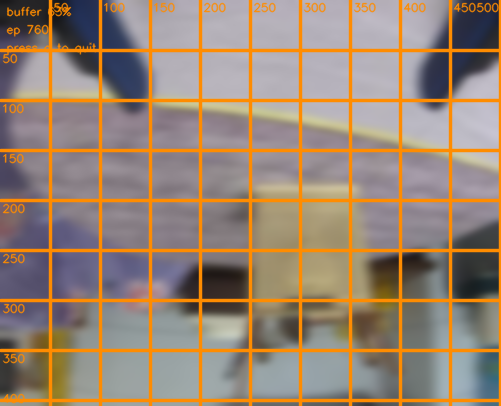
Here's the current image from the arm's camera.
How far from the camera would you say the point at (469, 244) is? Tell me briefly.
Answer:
Estimated at 103.0cm.
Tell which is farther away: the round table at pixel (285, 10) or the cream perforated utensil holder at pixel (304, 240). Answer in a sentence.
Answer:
The cream perforated utensil holder is the more distant one.
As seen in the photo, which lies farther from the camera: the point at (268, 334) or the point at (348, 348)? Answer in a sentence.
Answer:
I'd go with the point at (348, 348).
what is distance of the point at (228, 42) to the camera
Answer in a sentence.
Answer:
Its depth is about 20.3cm.
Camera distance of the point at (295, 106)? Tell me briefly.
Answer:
Estimated at 26.5cm.
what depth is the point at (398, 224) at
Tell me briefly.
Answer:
53.6cm or so.
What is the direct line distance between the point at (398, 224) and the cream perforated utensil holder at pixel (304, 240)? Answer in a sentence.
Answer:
It comes to 25.1cm.
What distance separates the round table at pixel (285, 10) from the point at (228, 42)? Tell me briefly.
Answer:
approx 4.5cm
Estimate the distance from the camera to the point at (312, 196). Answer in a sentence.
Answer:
It's about 39.6cm away.
